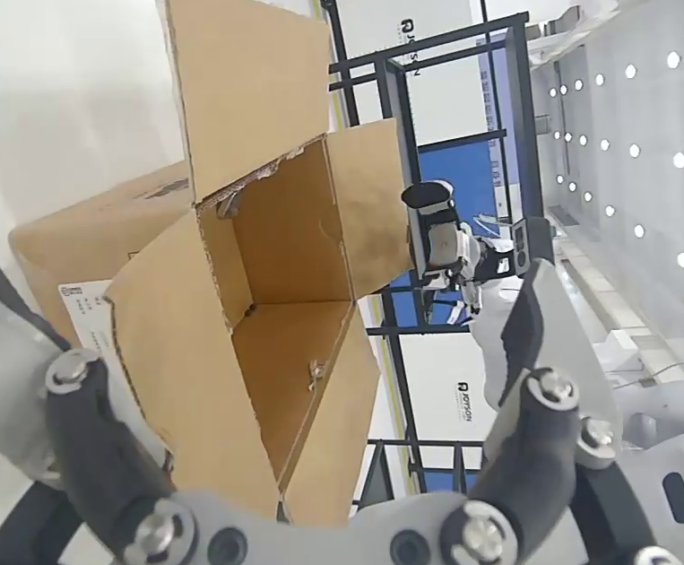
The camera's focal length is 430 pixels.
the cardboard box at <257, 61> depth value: 28.6 centimeters
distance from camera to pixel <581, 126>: 587.9 centimeters
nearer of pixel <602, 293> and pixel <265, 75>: pixel <265, 75>
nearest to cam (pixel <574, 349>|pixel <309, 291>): pixel <574, 349>
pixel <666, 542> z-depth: 45.2 centimeters
